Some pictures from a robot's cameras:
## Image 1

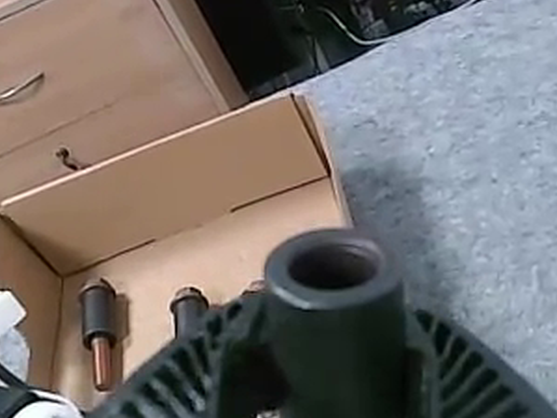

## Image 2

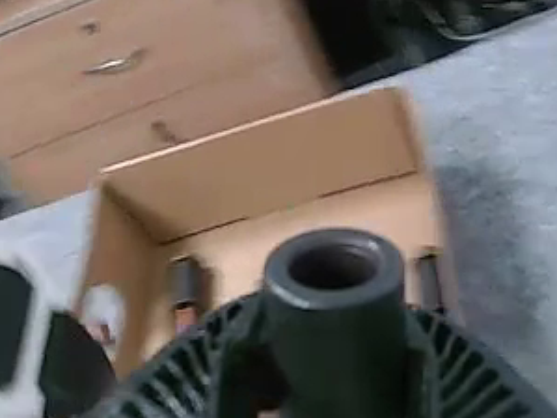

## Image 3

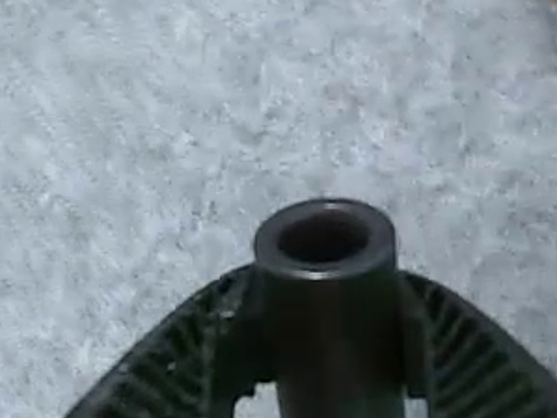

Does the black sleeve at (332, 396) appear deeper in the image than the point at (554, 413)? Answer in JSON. {"answer": true}
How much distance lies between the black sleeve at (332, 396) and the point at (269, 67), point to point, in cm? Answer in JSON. {"answer_cm": 15.4}
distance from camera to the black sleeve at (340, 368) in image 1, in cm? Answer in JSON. {"answer_cm": 11.7}
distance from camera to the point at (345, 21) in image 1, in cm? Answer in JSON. {"answer_cm": 171.9}
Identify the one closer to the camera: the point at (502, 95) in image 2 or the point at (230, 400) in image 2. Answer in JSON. {"answer": "point at (230, 400) in image 2"}
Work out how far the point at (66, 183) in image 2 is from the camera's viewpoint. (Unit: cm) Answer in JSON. {"answer_cm": 155.3}
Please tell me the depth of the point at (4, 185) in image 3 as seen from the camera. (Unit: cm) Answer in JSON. {"answer_cm": 27.3}
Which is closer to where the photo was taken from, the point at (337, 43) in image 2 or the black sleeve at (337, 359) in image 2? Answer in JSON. {"answer": "black sleeve at (337, 359) in image 2"}
